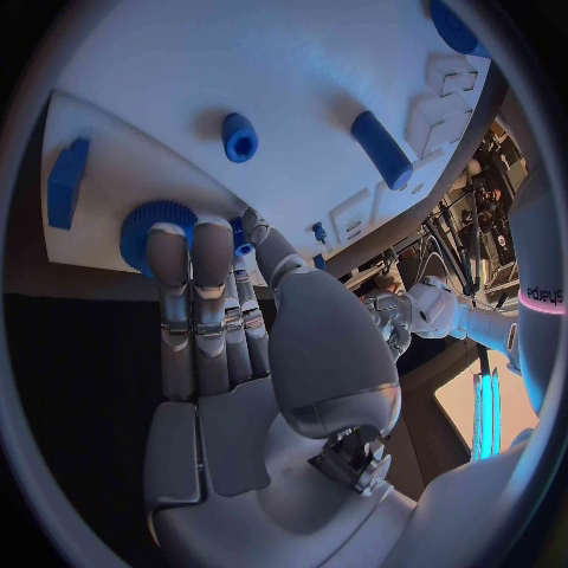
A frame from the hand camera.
true distance the small blue round peg at pixel (241, 139) to the surface at (218, 185) - 4.4 centimetres
lens-to-small blue round peg at pixel (241, 139) distance - 5.0 centimetres
viewer distance to the surface at (218, 185) - 8.7 centimetres
camera distance the surface at (282, 219) minus the surface at (291, 181) - 4.1 centimetres
real distance the surface at (305, 140) to the surface at (149, 220) - 9.6 centimetres
